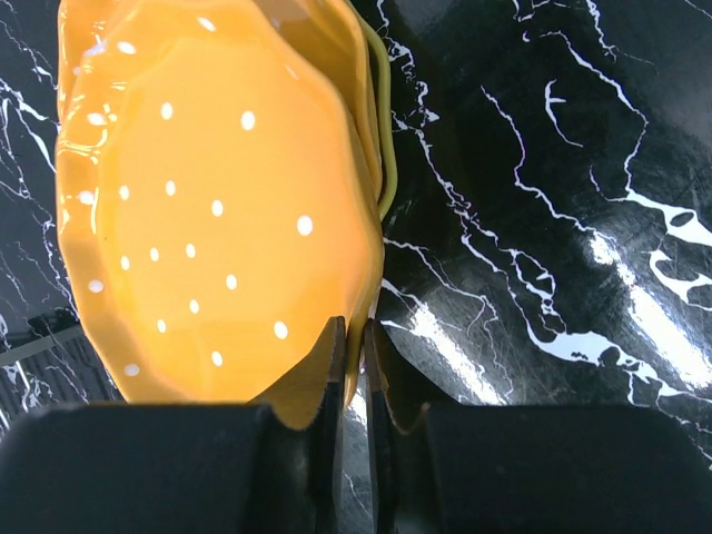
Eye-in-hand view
1. Now find how far pixel <557, 484> is from pixel <130, 436>.
(A) 57 mm
(B) 31 mm
(C) 104 mm
(B)
2. Distance of pixel <215, 257> from the lens?
(A) 195 mm
(B) 50 mm
(C) 124 mm
(D) 79 mm
(A)
3. Which is further off, pixel <626, 398> or pixel <130, 436>?
(A) pixel <626, 398>
(B) pixel <130, 436>
(A)
4. What's the depth to pixel <579, 388>?
(A) 193 mm
(B) 426 mm
(C) 287 mm
(A)
5. What is the depth value of pixel <557, 484>?
(A) 62 mm
(B) 30 mm
(C) 129 mm
(B)
